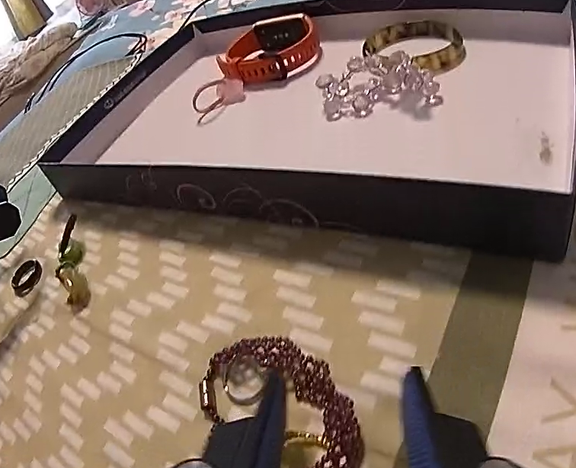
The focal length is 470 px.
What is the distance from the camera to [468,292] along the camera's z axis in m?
0.146

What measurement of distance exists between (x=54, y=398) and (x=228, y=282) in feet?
0.306

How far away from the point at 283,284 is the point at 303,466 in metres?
0.071

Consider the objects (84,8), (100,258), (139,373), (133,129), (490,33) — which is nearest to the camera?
(139,373)

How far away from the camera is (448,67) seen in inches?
9.52

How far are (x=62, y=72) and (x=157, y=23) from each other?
0.246 m

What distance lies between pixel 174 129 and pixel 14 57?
7.134ft

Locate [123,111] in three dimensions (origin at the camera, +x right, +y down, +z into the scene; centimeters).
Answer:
(-12.4, -9.2, 32.6)

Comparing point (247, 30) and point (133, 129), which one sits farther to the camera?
point (247, 30)

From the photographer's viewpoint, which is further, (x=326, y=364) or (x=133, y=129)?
(x=133, y=129)

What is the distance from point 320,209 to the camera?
0.178 meters

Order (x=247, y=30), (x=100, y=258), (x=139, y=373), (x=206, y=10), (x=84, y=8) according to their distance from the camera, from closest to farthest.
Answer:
1. (x=139, y=373)
2. (x=100, y=258)
3. (x=247, y=30)
4. (x=206, y=10)
5. (x=84, y=8)

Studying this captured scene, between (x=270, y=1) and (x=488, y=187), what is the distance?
56.3 centimetres

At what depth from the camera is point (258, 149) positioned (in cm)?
24.5

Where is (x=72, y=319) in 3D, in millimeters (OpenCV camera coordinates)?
(-104, 39, 206)

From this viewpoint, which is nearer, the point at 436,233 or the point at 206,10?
the point at 436,233

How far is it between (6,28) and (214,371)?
274.2cm

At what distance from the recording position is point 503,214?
13.7cm

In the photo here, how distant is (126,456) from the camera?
0.479 feet

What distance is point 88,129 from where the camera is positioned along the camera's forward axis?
303 millimetres

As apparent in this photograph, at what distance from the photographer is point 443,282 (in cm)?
15.2

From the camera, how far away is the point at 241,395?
14.8 centimetres

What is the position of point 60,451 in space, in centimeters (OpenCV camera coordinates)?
(-9.3, 8.3, 15.6)
